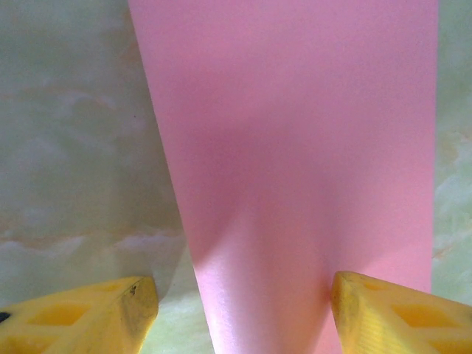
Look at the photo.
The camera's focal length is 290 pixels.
Q: Figure out the three-component gripper-frame offset to the pink paper at (295,162). Reply in plain English.
A: 1.7 centimetres to the right, 3.3 centimetres up and 1.1 centimetres forward to reach the pink paper at (295,162).
